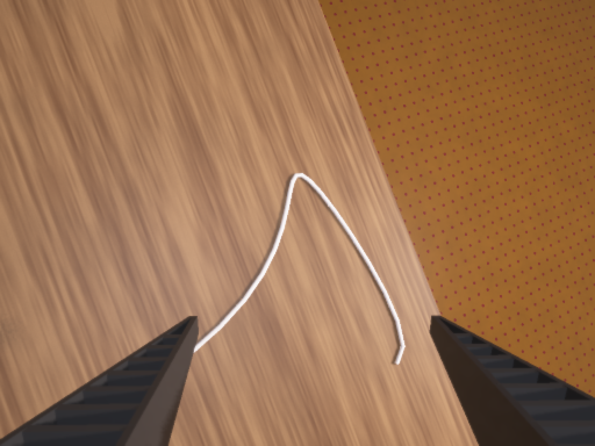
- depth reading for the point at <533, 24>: 56.5 inches.
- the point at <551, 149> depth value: 54.7 inches.
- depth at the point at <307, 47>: 13.1 inches.
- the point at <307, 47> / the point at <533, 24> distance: 56.8 inches.
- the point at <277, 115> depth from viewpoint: 12.5 inches.
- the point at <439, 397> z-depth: 12.8 inches.
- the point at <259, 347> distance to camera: 11.6 inches.
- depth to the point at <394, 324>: 12.7 inches.
